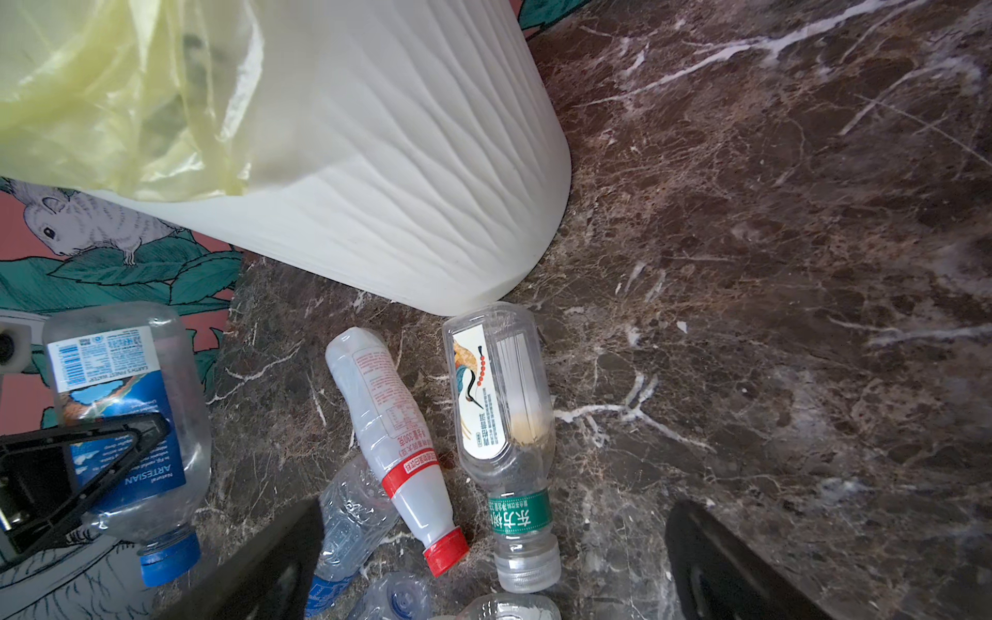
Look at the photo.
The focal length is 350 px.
Input: 200 mm forward along the gripper axis — would that still leave it short of the blue-capped bottle at (107, 365)? (yes/no)
Output: No
Input: What lateral offset do the fingertips have to make up to be aligned with the blue-capped bottle at (107, 365)?
Output: 242 mm to the left
